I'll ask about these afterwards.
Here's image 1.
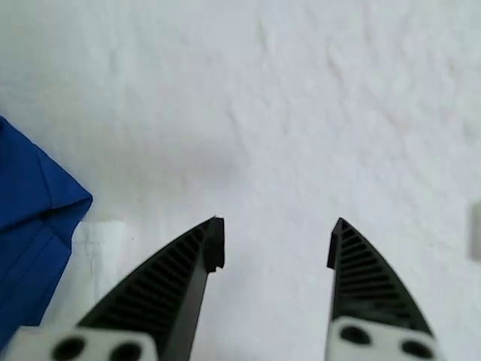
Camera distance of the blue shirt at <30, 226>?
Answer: approx. 17.3 centimetres
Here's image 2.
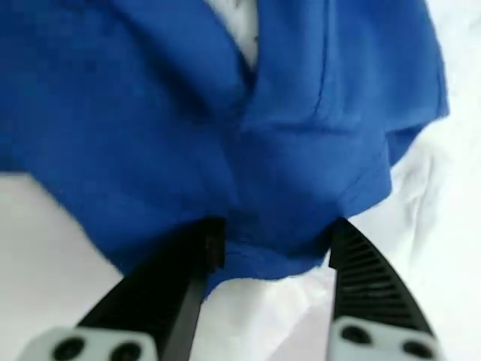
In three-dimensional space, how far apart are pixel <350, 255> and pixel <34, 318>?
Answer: approx. 14.5 centimetres
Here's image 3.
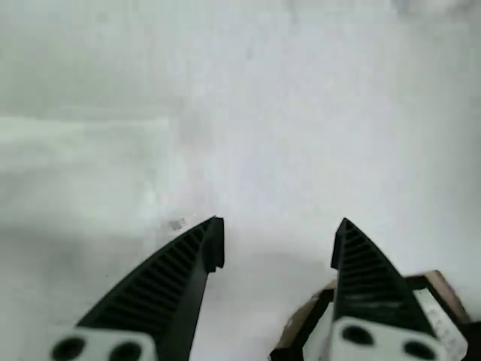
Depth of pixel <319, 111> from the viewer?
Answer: approx. 17.8 centimetres
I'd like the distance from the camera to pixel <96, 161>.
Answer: approx. 18.2 centimetres
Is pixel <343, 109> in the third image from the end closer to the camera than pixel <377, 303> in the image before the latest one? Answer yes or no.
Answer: no
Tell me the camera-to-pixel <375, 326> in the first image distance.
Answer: approx. 7.7 centimetres
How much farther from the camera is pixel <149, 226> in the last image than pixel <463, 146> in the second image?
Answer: 6.9 centimetres
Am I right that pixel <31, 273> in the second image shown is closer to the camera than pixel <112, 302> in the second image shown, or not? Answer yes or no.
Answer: no
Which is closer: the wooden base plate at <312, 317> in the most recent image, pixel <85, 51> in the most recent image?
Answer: pixel <85, 51> in the most recent image
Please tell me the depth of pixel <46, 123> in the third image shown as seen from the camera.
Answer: approx. 17.8 centimetres
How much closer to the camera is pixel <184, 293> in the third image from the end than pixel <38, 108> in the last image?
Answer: 8.1 centimetres
